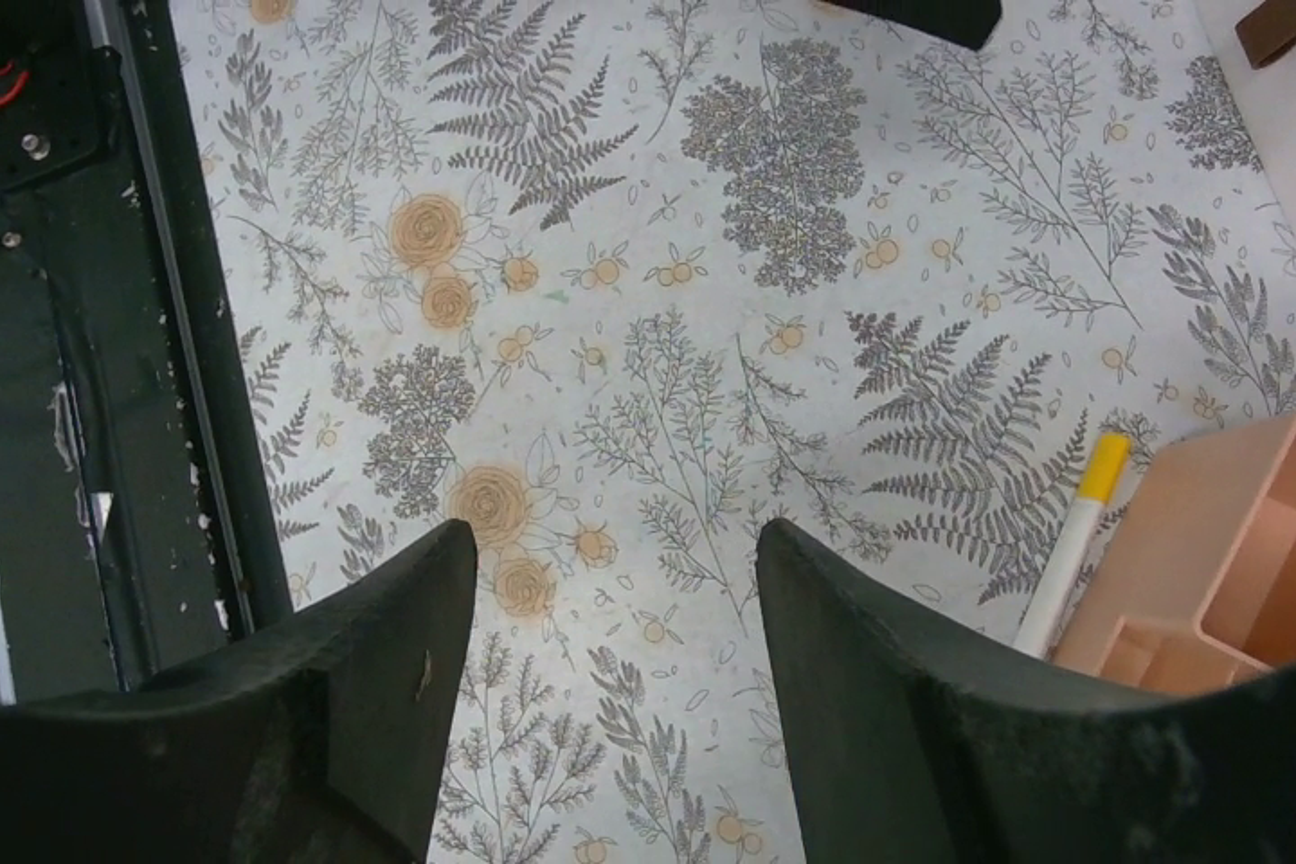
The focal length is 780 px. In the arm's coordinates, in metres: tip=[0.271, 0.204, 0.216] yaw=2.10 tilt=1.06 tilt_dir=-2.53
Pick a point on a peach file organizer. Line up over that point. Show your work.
Peach file organizer: pixel (1277, 521)
Spot straight below the gripper: (692, 563)
Gap right in the image ~ 0.242 m
Gap up in the image ~ 0.014 m
Image right, in the arm's axes = (cos(yaw), sin(yaw)) = (cos(2.10), sin(2.10)) = (-0.505, 0.863)
Image up, in the arm's axes = (-sin(yaw), cos(yaw)) = (-0.863, -0.505)
Move = gap right * image right + gap up * image up = 0.242 * (-0.505, 0.863) + 0.014 * (-0.863, -0.505) = (-0.134, 0.202) m
New position = tip + move = (0.271, 0.204) + (-0.134, 0.202) = (0.137, 0.406) m
Length of the move = sqrt((-0.134)**2 + 0.202**2) = 0.242 m
Lined up to begin with (within 0.02 m)? 0.242 >= 0.02, so no
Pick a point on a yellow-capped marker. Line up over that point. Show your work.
Yellow-capped marker: pixel (1113, 449)
Spot straight below the gripper: (692, 563)
Gap right in the image ~ 0.180 m
Gap up in the image ~ 0.046 m
Image right, in the arm's axes = (cos(yaw), sin(yaw)) = (cos(2.10), sin(2.10)) = (-0.505, 0.863)
Image up, in the arm's axes = (-sin(yaw), cos(yaw)) = (-0.863, -0.505)
Move = gap right * image right + gap up * image up = 0.180 * (-0.505, 0.863) + 0.046 * (-0.863, -0.505) = (-0.131, 0.132) m
New position = tip + move = (0.271, 0.204) + (-0.131, 0.132) = (0.140, 0.336) m
Length of the move = sqrt((-0.131)**2 + 0.132**2) = 0.186 m
Lined up to begin with (within 0.02 m)? 0.186 >= 0.02, so no
